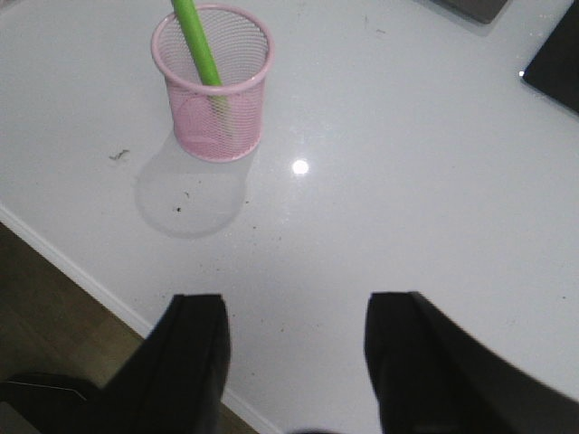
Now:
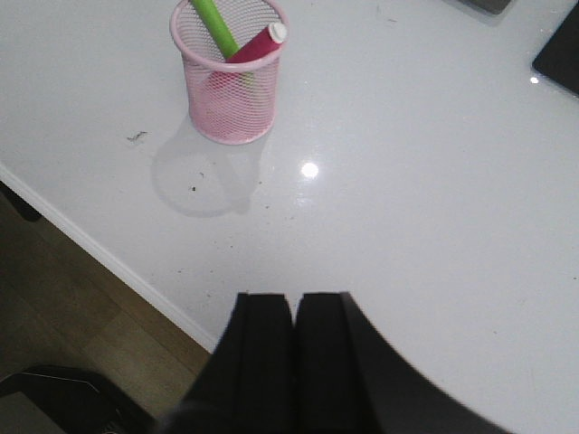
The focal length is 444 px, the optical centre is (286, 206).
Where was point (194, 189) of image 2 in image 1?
[178, 210]
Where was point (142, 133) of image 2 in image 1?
[125, 151]
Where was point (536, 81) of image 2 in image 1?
[525, 93]
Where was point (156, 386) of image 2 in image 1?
hidden
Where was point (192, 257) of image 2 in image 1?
[177, 281]
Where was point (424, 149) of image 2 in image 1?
[413, 165]
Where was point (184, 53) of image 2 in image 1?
[165, 75]
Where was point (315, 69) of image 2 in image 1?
[302, 81]
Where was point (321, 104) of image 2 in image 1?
[309, 118]
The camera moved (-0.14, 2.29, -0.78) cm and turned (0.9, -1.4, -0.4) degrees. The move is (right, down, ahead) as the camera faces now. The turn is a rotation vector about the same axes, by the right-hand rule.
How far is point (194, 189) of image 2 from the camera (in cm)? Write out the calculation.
Match in image 1: (178, 210)
Lens distortion: small
Corrected for the turn = (178, 210) rotated by (-0.9, 1.4, 0.4) degrees = (189, 216)
Disparity in y = 216 - 189 = 27 px
Pixels from centre = 216 - 206 = 10 px
Depth = (focal length * move down - pixels from centre * move ahead) / disparity = (444 * 2.29 - 10 * (-0.78)) / 27 = (1016.76 - (-7.8)) / 27 = 1024.56 / 27 = 37.9 cm
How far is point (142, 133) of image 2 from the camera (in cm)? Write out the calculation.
Match in image 1: (125, 151)
Lens distortion: small
Corrected for the turn = (125, 151) rotated by (-0.9, 1.4, 0.4) degrees = (138, 157)
Disparity in y = 157 - 133 = 24 px
Pixels from centre = 157 - 206 = -49 px
Depth = (focal length * move down - pixels from centre * move ahead) / disparity = (444 * 2.29 - (-49) * (-0.78)) / 24 = (1016.76 - 38.22) / 24 = 978.54 / 24 = 40.8 cm
